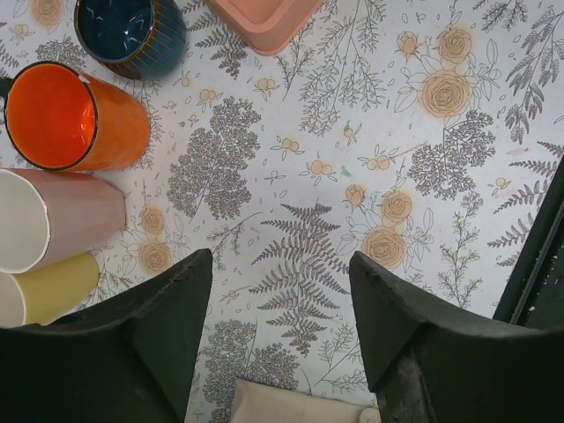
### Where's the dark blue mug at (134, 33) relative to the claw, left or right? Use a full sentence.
Compared with the jaws, the dark blue mug at (134, 33) is off to the left.

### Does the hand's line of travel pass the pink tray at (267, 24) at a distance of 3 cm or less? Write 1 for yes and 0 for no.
1

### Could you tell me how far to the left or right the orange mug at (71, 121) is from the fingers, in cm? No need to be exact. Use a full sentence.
The lateral shift required before the jaws line up with the orange mug at (71, 121) is 21 cm left.

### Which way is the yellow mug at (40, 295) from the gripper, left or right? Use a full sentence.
Relative to my fingers, the yellow mug at (40, 295) is on my left.

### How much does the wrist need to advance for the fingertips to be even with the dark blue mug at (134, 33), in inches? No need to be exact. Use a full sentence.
The dark blue mug at (134, 33) lies ahead of the gripper tips, along the gripper axis, by 11 in.

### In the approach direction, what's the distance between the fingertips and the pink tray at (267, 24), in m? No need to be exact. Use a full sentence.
The axial distance from the jaws to the pink tray at (267, 24) is 0.22 m.

